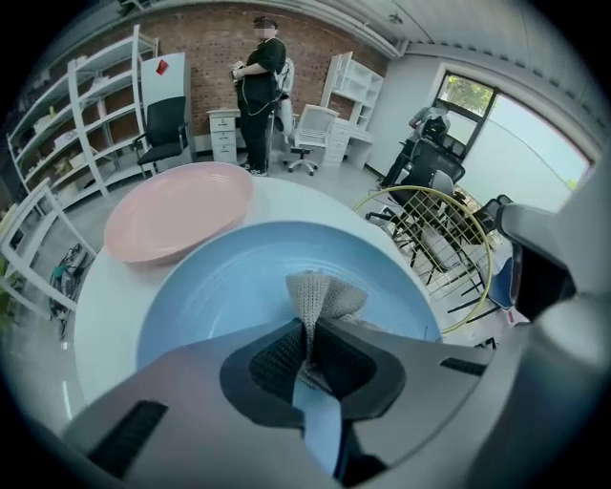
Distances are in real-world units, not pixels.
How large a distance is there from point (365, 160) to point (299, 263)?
10.487ft

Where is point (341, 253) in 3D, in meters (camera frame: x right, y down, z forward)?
(0.038, 0.008, 0.165)

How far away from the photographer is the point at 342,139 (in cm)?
204.5

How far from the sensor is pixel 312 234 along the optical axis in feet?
0.509

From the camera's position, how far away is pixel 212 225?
184 millimetres

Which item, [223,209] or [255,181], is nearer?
[223,209]

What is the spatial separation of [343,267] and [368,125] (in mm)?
3592

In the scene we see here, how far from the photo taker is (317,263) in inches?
6.42

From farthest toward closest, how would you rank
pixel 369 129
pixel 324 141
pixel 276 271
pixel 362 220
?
pixel 369 129 → pixel 324 141 → pixel 362 220 → pixel 276 271

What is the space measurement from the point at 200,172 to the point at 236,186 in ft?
0.302

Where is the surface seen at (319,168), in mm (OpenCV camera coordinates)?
(175, -1270, 2169)

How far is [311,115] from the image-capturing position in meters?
1.307

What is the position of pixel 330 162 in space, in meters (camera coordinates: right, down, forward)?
(0.392, -1.481, 2.320)

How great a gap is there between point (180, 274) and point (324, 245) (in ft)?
0.461

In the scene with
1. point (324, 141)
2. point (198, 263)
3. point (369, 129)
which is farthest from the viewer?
point (369, 129)

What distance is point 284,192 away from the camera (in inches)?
10.39

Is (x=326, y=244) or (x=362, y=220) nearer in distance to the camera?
(x=326, y=244)

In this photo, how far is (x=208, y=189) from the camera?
223 millimetres

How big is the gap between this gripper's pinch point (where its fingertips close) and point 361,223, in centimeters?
19.4

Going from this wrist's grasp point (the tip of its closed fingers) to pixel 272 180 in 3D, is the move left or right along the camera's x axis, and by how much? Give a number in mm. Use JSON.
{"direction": "left", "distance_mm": 82}

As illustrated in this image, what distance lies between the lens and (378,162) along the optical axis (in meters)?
2.589

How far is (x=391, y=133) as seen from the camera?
209.9 centimetres

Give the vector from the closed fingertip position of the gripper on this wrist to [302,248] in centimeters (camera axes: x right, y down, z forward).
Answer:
(-1.5, -5.1, 4.9)

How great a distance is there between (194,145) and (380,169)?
11.196 ft

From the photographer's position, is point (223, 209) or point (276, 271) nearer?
point (276, 271)

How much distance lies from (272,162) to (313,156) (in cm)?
100.6
